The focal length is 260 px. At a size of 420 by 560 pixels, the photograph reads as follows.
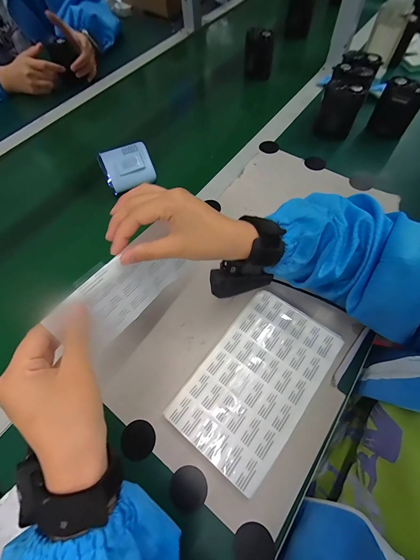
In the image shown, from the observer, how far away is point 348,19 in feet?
1.880

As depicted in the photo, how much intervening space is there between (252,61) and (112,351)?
730 millimetres

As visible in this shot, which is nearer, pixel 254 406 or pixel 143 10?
pixel 254 406

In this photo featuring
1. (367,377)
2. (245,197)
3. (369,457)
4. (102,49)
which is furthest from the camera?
(102,49)

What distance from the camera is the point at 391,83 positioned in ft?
1.547

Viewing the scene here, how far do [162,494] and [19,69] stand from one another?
2.927 ft

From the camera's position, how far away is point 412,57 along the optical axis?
2.133 feet

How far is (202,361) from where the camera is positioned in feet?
1.063

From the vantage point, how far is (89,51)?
0.652m

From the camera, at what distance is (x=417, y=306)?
0.237 meters

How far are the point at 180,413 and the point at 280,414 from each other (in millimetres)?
109

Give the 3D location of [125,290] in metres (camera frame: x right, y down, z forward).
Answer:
(-0.080, 0.010, 0.250)

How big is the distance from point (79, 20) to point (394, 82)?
79.7 cm

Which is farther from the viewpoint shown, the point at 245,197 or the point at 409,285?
the point at 245,197

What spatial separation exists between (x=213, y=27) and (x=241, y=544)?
55.25 inches

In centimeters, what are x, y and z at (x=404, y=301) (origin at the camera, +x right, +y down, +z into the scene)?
(17.9, 2.0, 24.3)

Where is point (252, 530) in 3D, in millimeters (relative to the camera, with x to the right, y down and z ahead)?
(40, 239, 252)

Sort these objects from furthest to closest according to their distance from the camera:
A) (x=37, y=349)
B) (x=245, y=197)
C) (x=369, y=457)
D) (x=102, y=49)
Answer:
(x=102, y=49) > (x=245, y=197) > (x=369, y=457) > (x=37, y=349)

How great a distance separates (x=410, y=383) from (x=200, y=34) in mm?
1080

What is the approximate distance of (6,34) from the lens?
797 mm

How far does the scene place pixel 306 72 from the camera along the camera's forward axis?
0.774 metres

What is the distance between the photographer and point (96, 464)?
174mm

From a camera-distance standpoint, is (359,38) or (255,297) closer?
(255,297)
